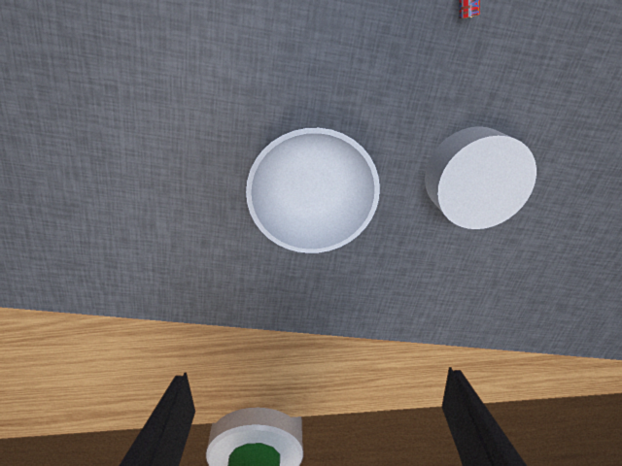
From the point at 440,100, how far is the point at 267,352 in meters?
0.235

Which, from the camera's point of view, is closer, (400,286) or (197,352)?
(400,286)

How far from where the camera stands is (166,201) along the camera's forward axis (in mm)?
253

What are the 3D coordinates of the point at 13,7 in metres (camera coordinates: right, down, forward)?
(-0.156, -0.119, 0.199)

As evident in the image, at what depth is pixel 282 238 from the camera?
0.245 m

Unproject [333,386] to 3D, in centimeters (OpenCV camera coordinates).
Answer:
(2.1, 14.0, 34.5)

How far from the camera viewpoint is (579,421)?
1.706m

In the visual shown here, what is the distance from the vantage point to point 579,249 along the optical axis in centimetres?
29.0

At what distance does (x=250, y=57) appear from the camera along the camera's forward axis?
217 mm

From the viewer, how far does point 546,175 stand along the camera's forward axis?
0.855ft

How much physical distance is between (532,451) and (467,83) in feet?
7.039

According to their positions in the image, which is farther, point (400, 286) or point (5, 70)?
point (400, 286)

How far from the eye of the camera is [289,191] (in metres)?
0.251

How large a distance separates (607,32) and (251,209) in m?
0.234

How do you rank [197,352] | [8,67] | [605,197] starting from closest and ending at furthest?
[8,67] → [605,197] → [197,352]

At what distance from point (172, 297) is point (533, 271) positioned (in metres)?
0.281

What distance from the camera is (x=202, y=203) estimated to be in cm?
25.6
